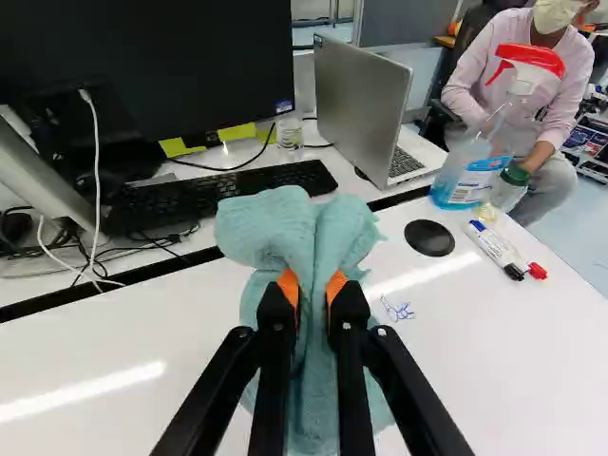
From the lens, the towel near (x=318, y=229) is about 14.9 cm away.
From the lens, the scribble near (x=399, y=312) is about 33.7 cm away.
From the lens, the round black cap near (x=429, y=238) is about 42.2 cm away.
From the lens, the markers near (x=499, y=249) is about 38.6 cm away.
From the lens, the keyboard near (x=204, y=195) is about 45.1 cm away.
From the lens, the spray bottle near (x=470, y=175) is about 40.2 cm away.
